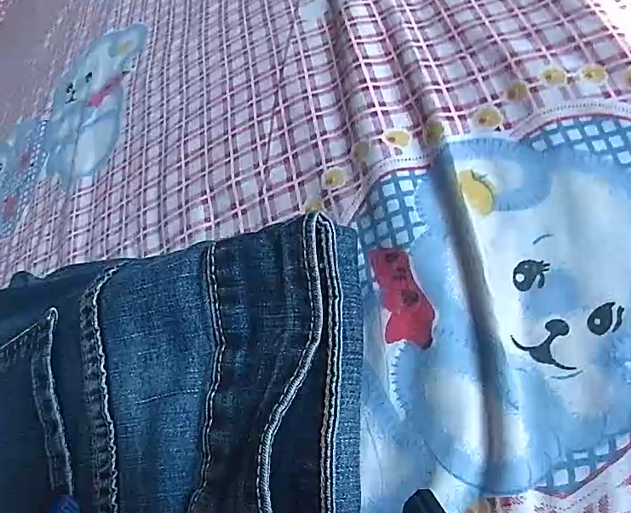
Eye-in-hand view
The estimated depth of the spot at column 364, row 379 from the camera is 18 centimeters.
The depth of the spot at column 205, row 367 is 18 centimeters.
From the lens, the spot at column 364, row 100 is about 22 centimeters away.
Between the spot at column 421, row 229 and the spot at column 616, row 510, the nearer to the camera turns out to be the spot at column 616, row 510.
